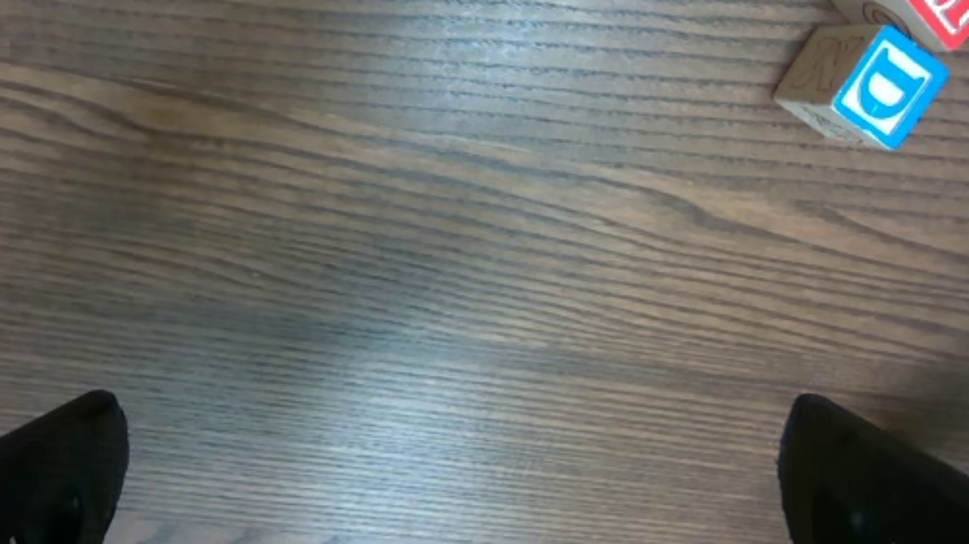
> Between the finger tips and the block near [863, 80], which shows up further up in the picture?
the block near [863, 80]
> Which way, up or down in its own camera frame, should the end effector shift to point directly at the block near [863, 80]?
up
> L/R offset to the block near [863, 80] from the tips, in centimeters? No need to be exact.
13 cm to the right
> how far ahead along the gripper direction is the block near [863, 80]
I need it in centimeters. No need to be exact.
12 cm
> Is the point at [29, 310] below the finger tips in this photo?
no
